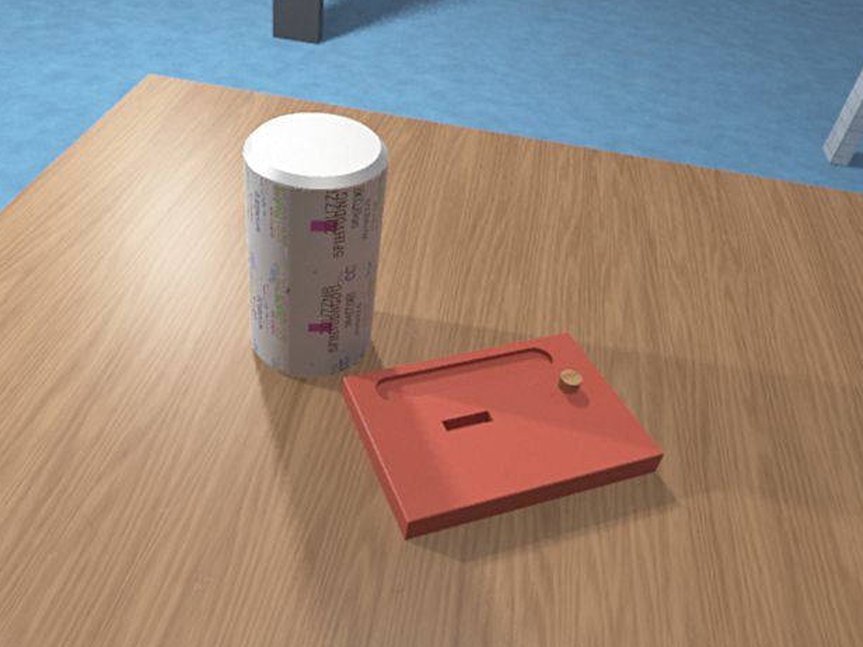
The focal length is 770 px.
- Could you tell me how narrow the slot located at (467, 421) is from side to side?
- 0.7 cm
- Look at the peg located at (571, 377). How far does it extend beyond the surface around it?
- 0.7 cm
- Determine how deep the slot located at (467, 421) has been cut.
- 0.8 cm
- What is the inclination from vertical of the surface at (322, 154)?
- 90°
